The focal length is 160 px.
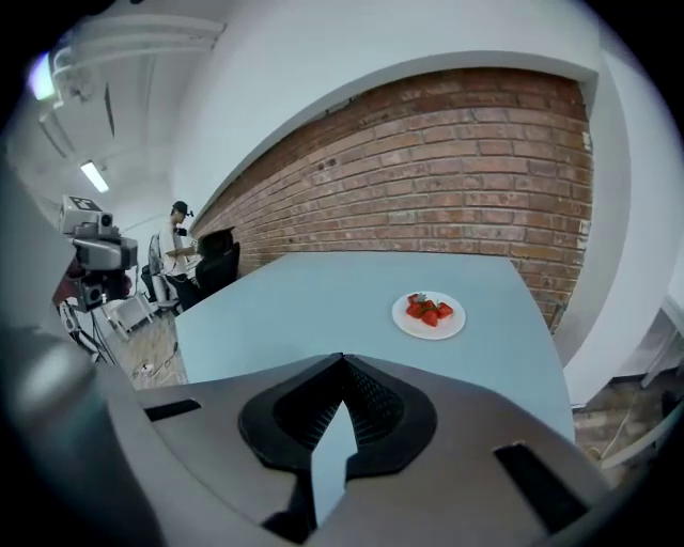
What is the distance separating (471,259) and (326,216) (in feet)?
2.231

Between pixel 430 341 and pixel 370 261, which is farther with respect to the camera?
pixel 370 261

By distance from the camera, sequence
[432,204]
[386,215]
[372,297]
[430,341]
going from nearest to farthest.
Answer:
[430,341]
[372,297]
[432,204]
[386,215]

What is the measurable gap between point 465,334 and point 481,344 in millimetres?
35

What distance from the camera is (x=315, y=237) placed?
915 mm

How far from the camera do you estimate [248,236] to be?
1355 millimetres

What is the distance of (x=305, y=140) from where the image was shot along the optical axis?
25.91 inches

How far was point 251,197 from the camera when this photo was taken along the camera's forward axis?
1.076 m

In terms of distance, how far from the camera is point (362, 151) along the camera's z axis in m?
0.563

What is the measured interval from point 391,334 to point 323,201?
713 mm

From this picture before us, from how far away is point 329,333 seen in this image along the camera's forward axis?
33.8 cm

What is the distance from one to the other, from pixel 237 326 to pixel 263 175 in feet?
3.192

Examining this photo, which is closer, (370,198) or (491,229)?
(491,229)

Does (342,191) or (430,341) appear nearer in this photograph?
(430,341)

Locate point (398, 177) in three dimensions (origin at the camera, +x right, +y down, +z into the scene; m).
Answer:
(0.209, -0.372, 0.549)

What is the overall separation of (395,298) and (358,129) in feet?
2.175

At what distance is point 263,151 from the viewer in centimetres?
74.8

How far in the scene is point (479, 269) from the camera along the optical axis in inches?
16.58

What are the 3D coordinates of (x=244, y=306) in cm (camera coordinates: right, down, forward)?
(-35.6, 11.2, 52.3)

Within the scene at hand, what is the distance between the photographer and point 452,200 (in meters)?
0.482

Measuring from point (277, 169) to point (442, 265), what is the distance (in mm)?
1004

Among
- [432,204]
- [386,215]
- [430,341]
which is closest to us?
[430,341]

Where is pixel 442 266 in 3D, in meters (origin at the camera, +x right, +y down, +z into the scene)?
(0.333, -0.028, 0.493)
